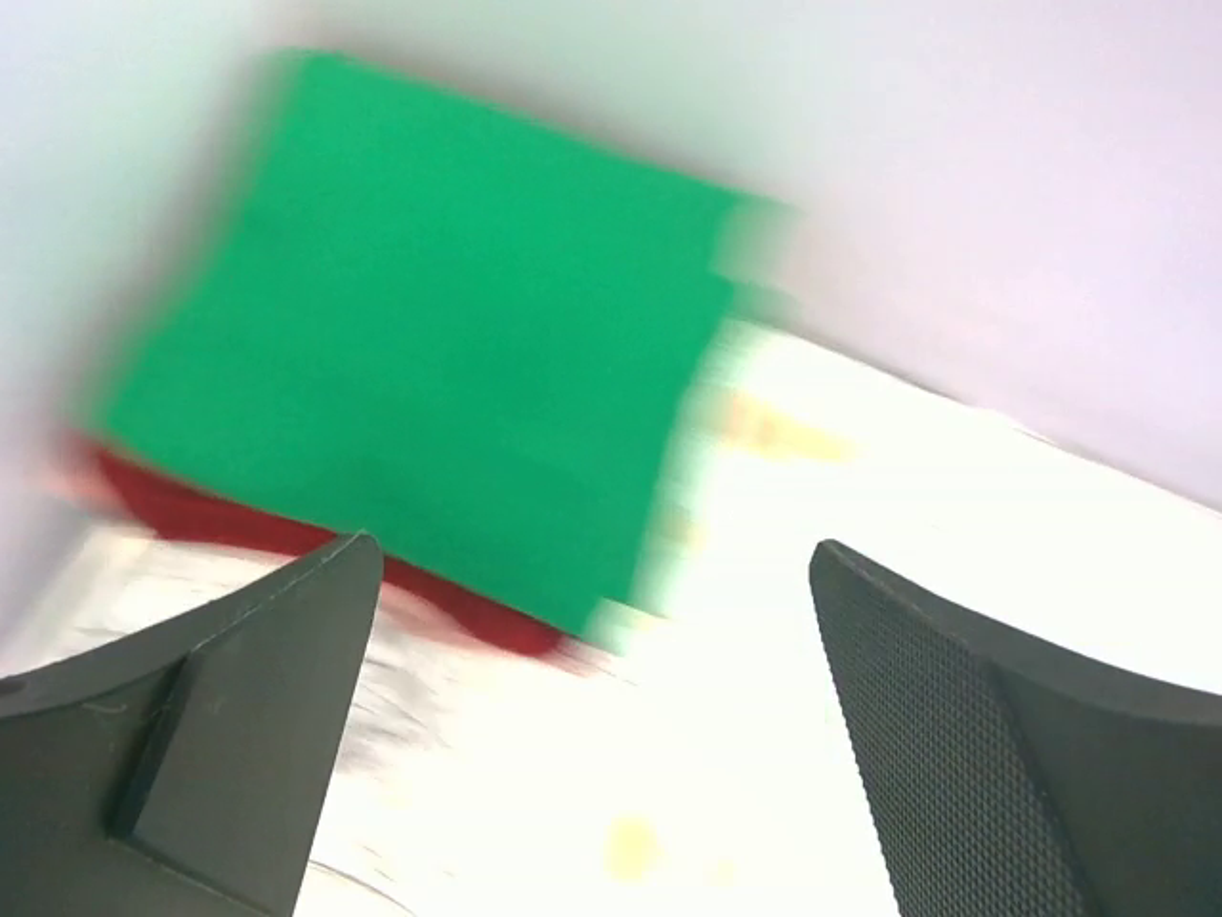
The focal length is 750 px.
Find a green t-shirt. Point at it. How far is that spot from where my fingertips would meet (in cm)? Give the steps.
Where the fingertips would meet: at (589, 556), depth ≈ 14.9 cm
Green t-shirt: at (442, 365), depth ≈ 31.4 cm
Forward = object depth - fingertip depth = 31.4 - 14.9 = 16.5 cm
Right of the fingertips ≈ -6.3 cm
Down from the fingertips ≈ -6.0 cm
Total distance = √(forward² + right² + down²) = √(16.5² + (-6.3)² + (-6.0)²) = 18.7 cm
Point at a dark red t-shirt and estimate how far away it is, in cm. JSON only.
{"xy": [212, 505], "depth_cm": 30.7}
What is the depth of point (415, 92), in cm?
34.2
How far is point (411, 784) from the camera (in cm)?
31.1
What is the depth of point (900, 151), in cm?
29.1
